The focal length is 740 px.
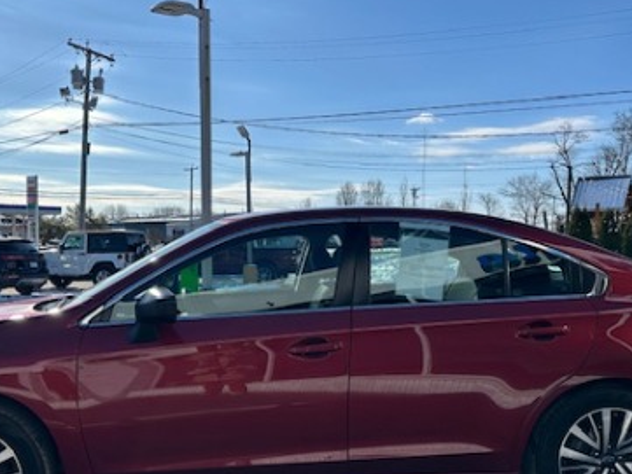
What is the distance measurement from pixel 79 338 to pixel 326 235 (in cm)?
136

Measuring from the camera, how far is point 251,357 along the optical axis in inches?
137

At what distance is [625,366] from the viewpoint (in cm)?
380

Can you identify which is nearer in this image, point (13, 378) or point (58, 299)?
point (13, 378)

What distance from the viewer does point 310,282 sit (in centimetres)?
378

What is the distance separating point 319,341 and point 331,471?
65cm

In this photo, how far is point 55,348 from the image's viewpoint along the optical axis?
11.2 ft

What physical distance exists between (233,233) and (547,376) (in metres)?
1.75

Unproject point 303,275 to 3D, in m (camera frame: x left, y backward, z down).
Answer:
(0.07, -3.83, 0.20)

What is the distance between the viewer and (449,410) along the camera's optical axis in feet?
11.9

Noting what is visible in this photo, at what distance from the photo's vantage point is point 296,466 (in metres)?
3.52

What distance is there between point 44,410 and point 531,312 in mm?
2452

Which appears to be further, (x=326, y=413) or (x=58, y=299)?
(x=58, y=299)

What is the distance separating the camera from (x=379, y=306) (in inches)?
146

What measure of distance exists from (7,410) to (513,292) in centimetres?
259

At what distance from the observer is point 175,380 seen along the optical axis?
11.2 feet

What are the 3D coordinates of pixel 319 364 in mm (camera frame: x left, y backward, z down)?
(-16, -3527, 618)

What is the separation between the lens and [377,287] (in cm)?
375

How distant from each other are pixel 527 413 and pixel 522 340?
0.37 metres

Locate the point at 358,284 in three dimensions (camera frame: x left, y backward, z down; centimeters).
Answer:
(-21, -374, 24)
